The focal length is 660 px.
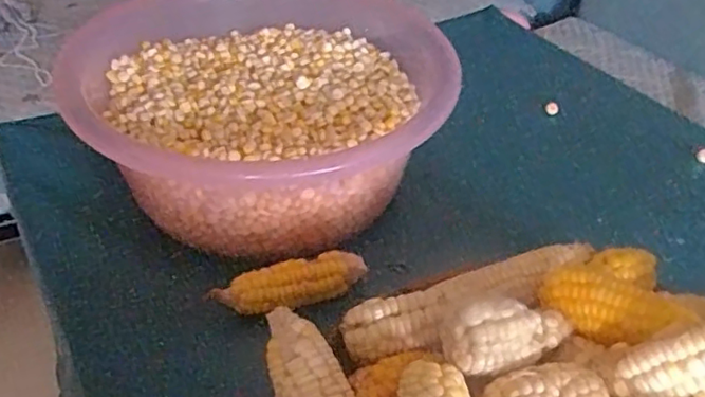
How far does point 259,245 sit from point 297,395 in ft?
0.639

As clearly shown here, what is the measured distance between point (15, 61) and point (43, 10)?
0.718 feet

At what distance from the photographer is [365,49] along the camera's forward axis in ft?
2.199

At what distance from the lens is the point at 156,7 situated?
0.680 metres

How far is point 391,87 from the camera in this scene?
63.3cm

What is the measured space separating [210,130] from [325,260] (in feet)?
0.498

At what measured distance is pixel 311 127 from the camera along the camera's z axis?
58.8 cm

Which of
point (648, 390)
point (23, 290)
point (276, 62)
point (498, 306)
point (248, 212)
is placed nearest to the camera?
point (648, 390)

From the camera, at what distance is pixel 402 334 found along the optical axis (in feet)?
1.358

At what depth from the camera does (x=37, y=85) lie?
121.4 cm

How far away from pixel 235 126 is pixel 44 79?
854 millimetres

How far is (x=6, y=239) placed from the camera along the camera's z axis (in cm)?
129.0

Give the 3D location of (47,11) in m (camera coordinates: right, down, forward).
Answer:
(-0.659, -0.403, 1.418)

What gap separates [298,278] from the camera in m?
0.513

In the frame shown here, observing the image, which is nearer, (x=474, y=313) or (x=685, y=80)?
(x=474, y=313)

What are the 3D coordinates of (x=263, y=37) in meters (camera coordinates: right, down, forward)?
(-0.094, -0.169, 0.695)

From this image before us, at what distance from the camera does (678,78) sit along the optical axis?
140.5 centimetres

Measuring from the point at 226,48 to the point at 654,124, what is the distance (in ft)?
1.563

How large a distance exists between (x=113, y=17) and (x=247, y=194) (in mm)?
292

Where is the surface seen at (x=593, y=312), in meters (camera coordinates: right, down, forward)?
(0.146, 0.069, 0.402)

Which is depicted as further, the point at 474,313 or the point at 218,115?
the point at 218,115

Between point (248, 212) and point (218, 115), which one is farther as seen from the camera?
point (218, 115)

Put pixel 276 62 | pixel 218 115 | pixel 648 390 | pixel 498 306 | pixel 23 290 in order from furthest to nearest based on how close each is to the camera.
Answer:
pixel 23 290 > pixel 276 62 > pixel 218 115 > pixel 498 306 > pixel 648 390
